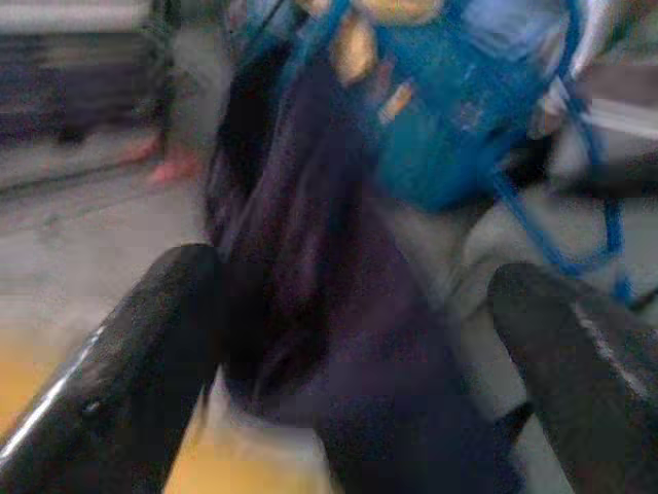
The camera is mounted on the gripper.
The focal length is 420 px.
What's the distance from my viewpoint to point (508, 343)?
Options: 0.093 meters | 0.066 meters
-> 0.093 meters
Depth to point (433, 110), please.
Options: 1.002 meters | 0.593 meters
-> 0.593 meters
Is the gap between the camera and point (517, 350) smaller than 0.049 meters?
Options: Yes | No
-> No
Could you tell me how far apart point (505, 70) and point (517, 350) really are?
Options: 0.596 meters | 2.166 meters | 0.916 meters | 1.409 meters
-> 0.596 meters
